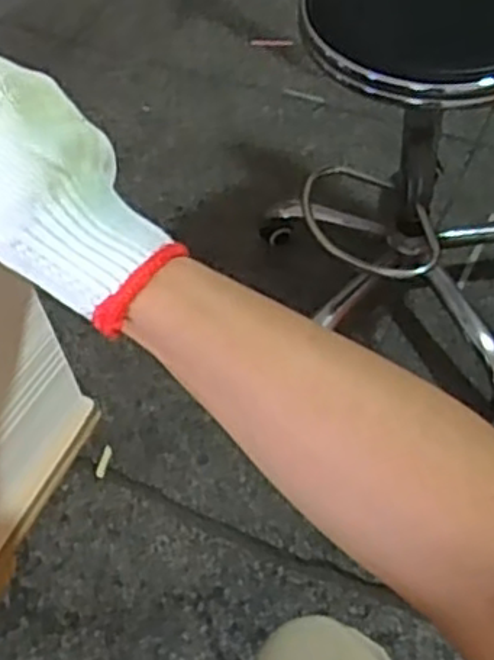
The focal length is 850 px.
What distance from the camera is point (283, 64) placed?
6.259 ft

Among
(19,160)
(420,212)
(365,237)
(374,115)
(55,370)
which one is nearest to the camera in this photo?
(19,160)

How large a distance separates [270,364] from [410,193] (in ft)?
3.50

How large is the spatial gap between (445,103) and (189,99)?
36.89 inches

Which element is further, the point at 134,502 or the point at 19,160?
the point at 134,502

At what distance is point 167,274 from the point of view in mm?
338

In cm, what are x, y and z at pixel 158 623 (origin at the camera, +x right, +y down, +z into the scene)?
(-12.8, 42.4, 127.3)

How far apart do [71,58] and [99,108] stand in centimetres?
21.9

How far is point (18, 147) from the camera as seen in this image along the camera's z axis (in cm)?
32.7

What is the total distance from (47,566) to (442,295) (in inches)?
29.84

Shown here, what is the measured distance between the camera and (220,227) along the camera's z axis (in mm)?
1682

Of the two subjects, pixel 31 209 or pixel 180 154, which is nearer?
pixel 31 209

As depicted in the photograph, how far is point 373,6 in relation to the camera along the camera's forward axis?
1.30 metres

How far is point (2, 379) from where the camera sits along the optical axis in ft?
1.53

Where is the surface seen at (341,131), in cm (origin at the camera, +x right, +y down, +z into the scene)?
(20.0, -42.3, 179.2)

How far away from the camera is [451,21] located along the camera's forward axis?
1209 mm

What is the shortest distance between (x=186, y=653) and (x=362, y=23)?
0.98 m

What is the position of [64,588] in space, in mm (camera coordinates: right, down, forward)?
(-273, 385, 1311)

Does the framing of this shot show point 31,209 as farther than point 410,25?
No

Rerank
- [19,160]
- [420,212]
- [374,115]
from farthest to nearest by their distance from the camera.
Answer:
[374,115] → [420,212] → [19,160]

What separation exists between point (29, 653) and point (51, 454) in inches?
33.29

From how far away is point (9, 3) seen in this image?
2193mm

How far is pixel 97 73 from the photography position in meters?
1.95
